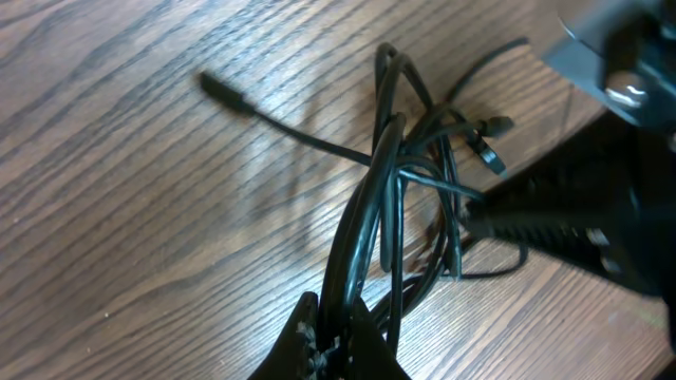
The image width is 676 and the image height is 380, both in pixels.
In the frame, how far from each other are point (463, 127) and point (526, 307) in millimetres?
158

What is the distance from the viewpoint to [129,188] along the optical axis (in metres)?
0.162

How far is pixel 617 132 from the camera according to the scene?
0.389 feet

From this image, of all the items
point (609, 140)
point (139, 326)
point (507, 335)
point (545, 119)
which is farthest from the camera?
point (507, 335)

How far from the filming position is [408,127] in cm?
20.5

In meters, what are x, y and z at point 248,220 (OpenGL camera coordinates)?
(-0.048, -0.016, -0.183)

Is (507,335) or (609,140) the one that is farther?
(507,335)

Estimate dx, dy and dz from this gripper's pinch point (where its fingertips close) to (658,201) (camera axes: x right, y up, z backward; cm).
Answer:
(9.6, 3.1, -0.6)

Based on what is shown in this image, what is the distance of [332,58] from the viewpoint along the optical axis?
18.3cm

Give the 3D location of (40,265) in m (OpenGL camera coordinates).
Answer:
(-0.137, -0.034, -0.155)

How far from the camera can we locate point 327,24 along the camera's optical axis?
0.179 metres

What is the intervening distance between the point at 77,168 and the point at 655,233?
0.735 ft

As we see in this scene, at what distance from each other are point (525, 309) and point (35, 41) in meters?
0.337

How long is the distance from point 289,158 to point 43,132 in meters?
0.109

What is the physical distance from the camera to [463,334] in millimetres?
248

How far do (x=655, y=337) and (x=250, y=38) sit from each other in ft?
1.461

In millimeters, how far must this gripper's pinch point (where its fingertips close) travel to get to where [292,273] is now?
106

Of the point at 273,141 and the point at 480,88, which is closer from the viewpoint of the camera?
the point at 273,141

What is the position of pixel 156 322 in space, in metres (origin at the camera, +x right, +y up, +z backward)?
(-0.095, -0.068, -0.176)

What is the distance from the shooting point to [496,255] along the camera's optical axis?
9.72 inches

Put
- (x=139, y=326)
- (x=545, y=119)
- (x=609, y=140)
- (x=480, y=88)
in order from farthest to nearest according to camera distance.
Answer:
(x=545, y=119), (x=480, y=88), (x=139, y=326), (x=609, y=140)

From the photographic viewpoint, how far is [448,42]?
0.204 meters

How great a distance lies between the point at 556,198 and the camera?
0.129 meters

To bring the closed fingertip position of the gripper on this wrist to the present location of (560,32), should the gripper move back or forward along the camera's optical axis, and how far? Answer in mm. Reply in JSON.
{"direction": "back", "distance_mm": 20}

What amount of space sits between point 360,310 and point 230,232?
11.8 cm

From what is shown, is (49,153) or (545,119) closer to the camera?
(49,153)

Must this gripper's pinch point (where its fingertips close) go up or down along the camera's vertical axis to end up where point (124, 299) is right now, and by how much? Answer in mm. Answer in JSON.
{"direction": "down", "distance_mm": 20}
